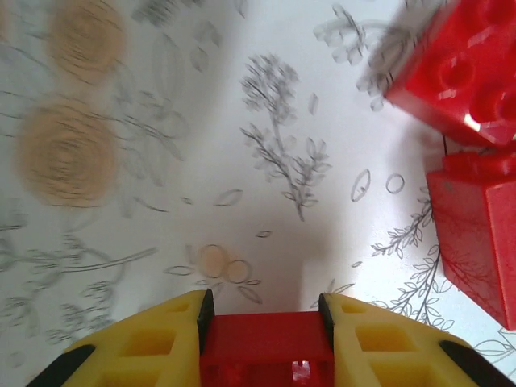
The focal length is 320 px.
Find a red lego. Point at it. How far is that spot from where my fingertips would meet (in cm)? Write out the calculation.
Where the fingertips would meet: pixel (266, 308), depth ~ 9.4 cm
Red lego: pixel (473, 193), depth ~ 7.8 cm
Forward = object depth - fingertip depth = 7.8 - 9.4 = -1.6 cm
Right of the fingertips ~ 5.2 cm
Down from the fingertips ~ -3.5 cm
Distance = sqrt(forward**2 + right**2 + down**2) = sqrt((-1.6)**2 + 5.2**2 + (-3.5)**2) = 6.5 cm
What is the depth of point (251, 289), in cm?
11.5
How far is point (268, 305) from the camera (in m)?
0.12
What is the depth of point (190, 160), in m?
0.11
